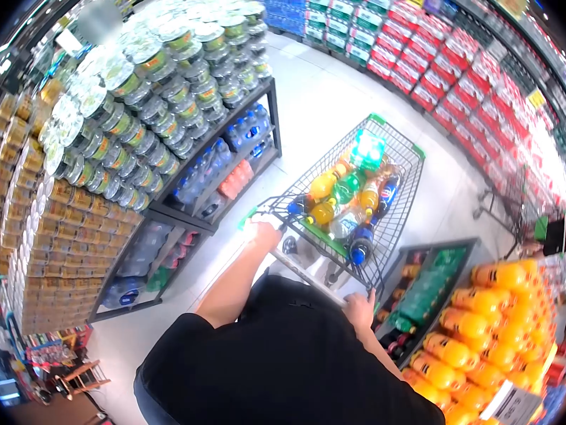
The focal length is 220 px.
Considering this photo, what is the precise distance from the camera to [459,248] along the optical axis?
2.819 feet

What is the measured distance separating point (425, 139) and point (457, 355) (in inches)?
76.27

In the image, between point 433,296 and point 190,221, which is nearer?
point 433,296

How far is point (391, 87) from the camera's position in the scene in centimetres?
175.4

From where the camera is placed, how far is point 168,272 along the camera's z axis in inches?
57.20

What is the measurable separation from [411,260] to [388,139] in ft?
2.858

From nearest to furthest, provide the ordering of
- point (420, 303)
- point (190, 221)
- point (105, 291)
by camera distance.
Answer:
1. point (105, 291)
2. point (420, 303)
3. point (190, 221)

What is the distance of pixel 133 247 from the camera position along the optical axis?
2.721 ft

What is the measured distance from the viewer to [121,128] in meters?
0.443

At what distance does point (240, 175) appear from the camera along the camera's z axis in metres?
1.339

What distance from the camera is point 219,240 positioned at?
161.9cm

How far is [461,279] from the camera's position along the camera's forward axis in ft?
2.280

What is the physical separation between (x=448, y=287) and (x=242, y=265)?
3.089 ft

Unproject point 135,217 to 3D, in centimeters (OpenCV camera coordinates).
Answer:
(-58.0, 1.3, 71.5)

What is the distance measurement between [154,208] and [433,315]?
1340mm

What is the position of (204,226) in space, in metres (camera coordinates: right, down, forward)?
(-0.546, 0.094, 1.450)

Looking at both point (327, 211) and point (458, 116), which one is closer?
point (327, 211)

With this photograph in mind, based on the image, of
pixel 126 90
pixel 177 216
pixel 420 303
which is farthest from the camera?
pixel 177 216

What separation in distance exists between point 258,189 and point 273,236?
1077mm

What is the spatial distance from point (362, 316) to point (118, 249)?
961 mm

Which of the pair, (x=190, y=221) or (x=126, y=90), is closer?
(x=126, y=90)

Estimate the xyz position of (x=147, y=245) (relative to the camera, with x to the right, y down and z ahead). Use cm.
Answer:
(-69.9, 16.2, 95.5)

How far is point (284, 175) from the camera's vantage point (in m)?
1.700
